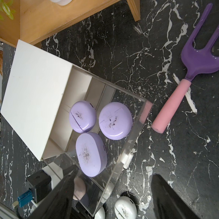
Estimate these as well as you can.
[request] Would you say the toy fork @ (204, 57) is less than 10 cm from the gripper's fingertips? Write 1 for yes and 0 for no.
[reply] 0
